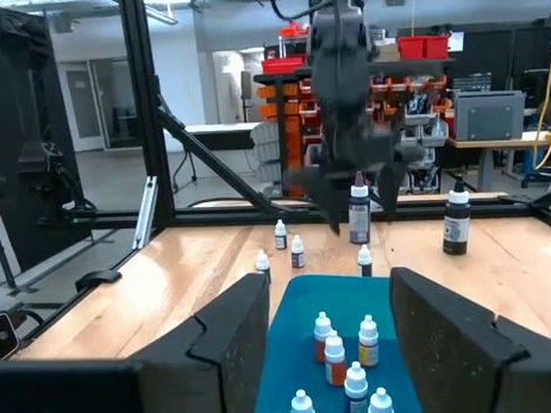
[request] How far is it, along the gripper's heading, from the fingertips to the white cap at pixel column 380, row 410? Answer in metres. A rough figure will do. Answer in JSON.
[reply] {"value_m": 0.10}
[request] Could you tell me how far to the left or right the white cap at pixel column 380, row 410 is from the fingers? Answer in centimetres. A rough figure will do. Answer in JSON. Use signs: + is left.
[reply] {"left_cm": -5}
